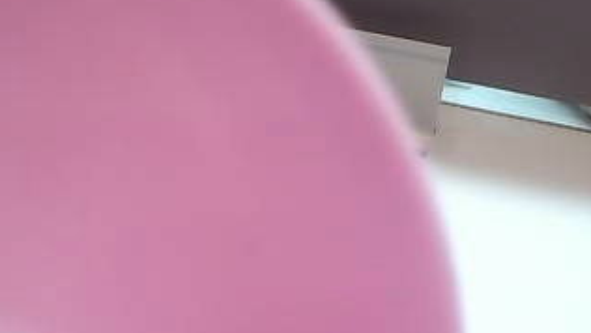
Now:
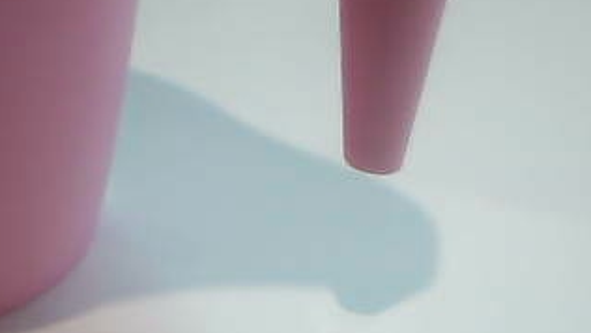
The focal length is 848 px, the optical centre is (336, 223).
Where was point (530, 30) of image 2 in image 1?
out of view
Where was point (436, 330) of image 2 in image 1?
out of view
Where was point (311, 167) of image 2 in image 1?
out of view
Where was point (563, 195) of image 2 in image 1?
out of view
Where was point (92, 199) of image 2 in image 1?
out of view
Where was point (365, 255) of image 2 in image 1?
out of view
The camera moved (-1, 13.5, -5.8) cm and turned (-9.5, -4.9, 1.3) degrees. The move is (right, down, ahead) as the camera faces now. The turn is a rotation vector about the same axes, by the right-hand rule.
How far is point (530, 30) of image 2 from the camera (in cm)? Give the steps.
Same point in image 1: out of view, so can't triangulate
Depth ≈ 34.3 cm
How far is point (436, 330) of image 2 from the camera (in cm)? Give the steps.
Same point in image 1: out of view, so can't triangulate
Depth ≈ 21.7 cm
